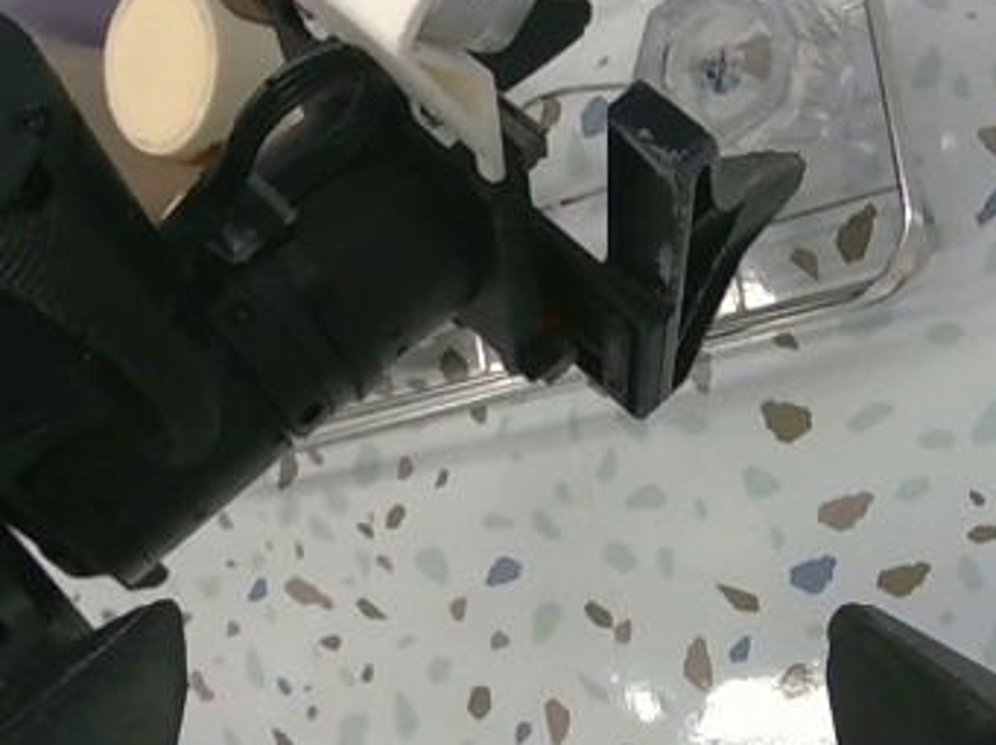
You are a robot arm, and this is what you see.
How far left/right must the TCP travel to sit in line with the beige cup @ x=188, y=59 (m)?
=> left 0.113 m
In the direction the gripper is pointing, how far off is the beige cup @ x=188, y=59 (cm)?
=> 29.2 cm
